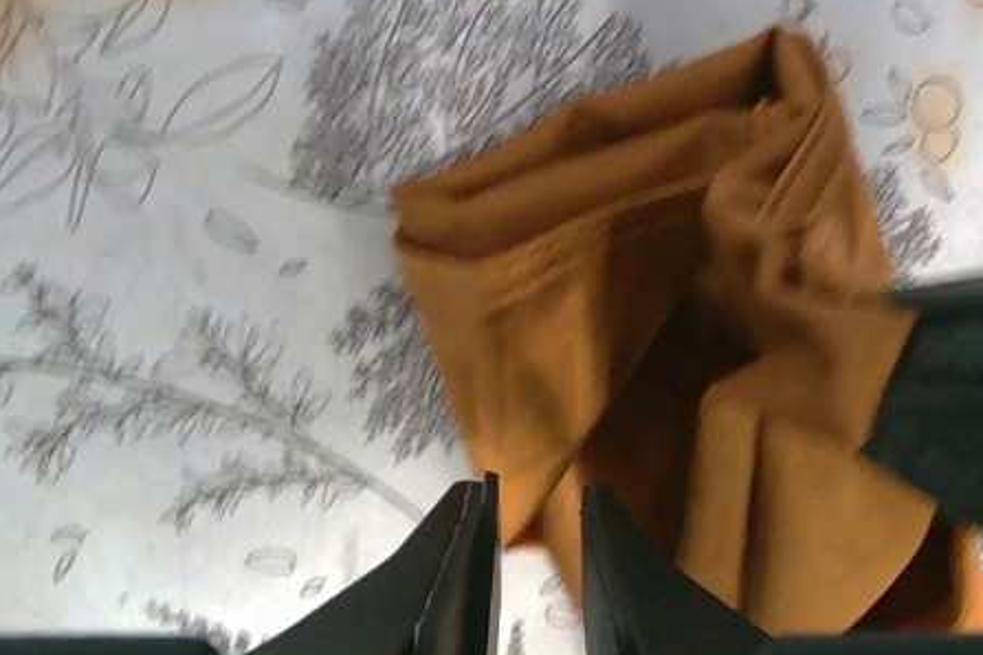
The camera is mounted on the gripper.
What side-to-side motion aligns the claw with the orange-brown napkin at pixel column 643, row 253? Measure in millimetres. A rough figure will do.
Right 17 millimetres

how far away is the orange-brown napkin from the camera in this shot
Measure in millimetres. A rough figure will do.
148 millimetres

